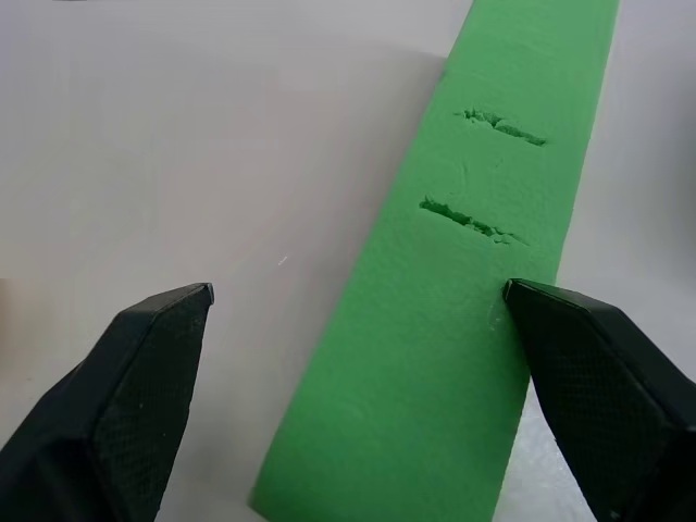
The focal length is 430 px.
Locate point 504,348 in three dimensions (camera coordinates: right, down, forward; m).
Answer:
(0.034, 0.019, 0.091)

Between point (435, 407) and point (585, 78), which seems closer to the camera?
point (435, 407)

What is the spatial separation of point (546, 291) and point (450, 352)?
2.3 centimetres

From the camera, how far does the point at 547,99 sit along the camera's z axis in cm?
11.8

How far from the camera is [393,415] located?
84 millimetres

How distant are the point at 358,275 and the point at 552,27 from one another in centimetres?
10.2

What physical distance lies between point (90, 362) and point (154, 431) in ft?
0.055

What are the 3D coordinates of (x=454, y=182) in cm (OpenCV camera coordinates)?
(2.7, -1.9, 10.5)

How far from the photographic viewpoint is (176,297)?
0.084m

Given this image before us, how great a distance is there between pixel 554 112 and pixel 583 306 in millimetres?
67

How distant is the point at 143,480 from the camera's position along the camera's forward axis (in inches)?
2.61

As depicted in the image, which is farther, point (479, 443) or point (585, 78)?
point (585, 78)

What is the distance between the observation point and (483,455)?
0.281 ft

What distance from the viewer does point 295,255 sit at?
6.05 inches

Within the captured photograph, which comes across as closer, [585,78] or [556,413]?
[556,413]

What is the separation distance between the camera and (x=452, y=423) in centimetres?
8.7

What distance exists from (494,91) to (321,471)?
105 millimetres

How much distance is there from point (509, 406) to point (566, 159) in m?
0.065

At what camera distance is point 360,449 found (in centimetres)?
8.0

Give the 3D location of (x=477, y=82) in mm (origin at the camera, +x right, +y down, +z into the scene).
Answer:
(38, -50, 119)

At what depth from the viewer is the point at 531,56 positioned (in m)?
0.125
